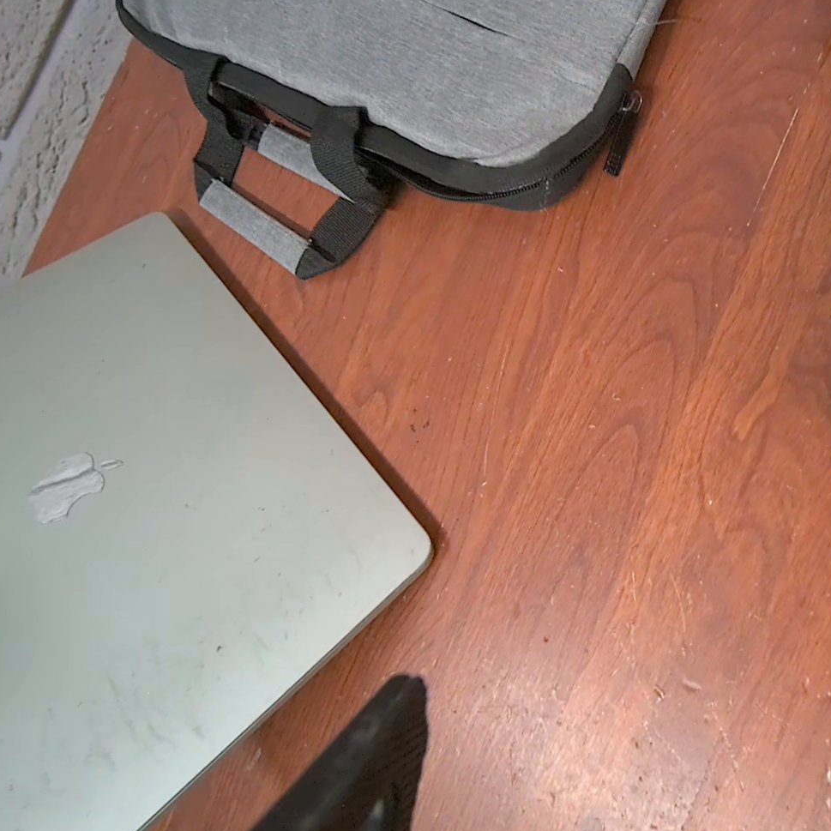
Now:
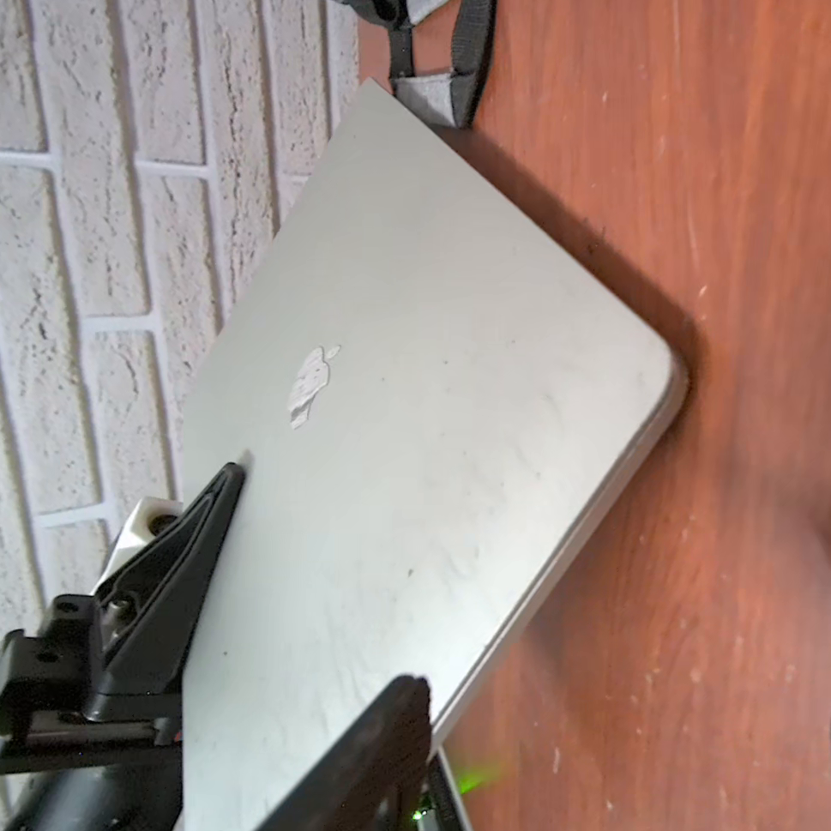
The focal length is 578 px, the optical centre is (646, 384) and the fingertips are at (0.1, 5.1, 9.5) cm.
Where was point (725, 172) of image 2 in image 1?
[510, 439]
